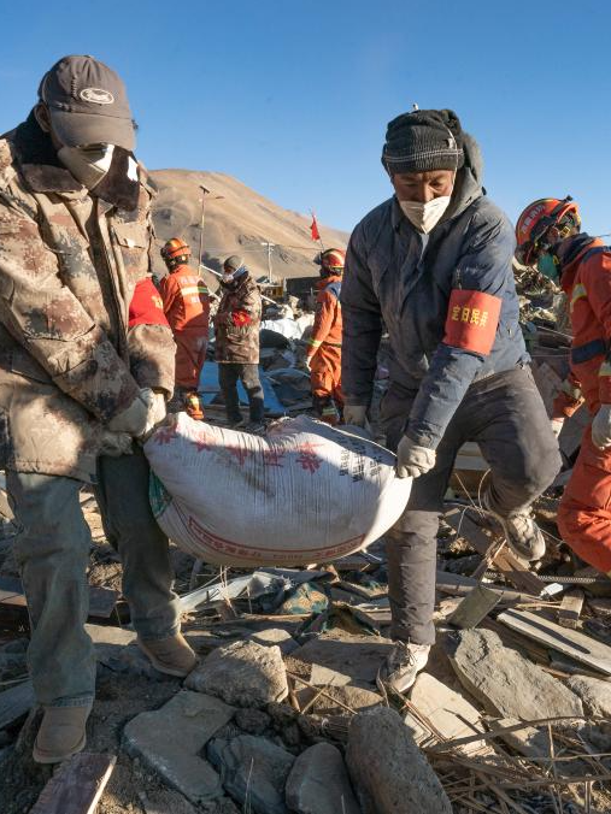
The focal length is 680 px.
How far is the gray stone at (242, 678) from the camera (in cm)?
237.1
